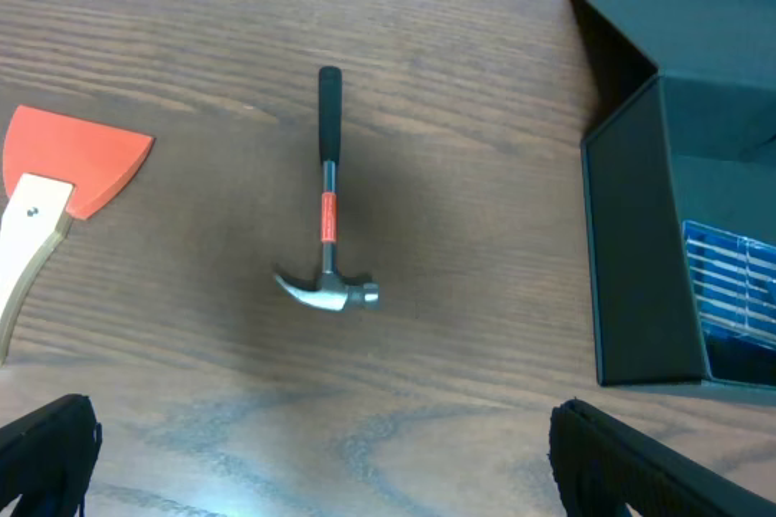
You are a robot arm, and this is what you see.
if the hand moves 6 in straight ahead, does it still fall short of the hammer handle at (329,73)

Yes.

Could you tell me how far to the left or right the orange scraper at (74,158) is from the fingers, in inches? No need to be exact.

Left: 7 in.

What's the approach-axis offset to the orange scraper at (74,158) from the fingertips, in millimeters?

237 mm.

